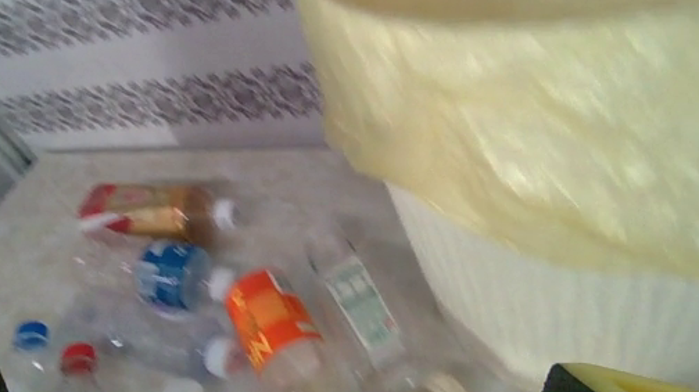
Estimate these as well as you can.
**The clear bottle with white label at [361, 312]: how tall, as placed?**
62 millimetres.

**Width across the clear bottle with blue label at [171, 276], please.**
70 millimetres.

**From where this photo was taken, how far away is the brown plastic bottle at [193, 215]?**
548 millimetres.

